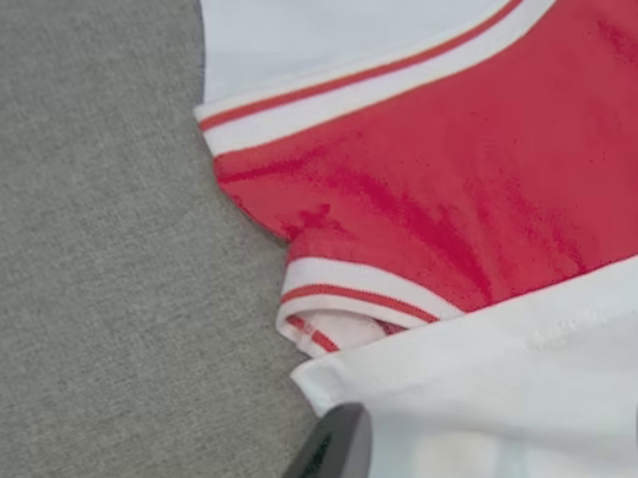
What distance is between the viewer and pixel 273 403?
0.220 metres

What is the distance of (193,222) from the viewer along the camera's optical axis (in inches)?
9.42

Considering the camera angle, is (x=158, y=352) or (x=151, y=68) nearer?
(x=158, y=352)

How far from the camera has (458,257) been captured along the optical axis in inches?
8.83

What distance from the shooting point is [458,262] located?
0.736 feet

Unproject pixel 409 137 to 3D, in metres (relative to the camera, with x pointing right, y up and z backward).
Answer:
(0.030, 0.034, -0.237)

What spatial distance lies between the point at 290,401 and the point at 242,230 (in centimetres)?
5.7

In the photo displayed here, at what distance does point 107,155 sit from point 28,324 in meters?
0.058

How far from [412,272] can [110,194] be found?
0.096 meters

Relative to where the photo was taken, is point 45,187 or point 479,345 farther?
point 45,187

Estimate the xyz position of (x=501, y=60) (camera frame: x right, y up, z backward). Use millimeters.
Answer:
(64, 64, -249)

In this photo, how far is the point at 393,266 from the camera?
0.220m

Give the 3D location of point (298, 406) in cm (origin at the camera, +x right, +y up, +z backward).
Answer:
(-0.7, -5.3, -22.0)

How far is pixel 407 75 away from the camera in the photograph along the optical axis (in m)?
0.247

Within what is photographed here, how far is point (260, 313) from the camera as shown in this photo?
229mm

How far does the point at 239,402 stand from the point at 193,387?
0.56 inches

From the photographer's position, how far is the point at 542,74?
9.64 inches

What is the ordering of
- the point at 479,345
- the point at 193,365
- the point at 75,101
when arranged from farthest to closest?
the point at 75,101 → the point at 193,365 → the point at 479,345

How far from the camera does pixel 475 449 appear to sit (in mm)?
203

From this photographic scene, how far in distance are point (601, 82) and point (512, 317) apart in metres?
0.101

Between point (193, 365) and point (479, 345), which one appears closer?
point (479, 345)

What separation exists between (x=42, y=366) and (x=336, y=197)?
3.96 inches

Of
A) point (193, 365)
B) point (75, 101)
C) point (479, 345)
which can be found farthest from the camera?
point (75, 101)
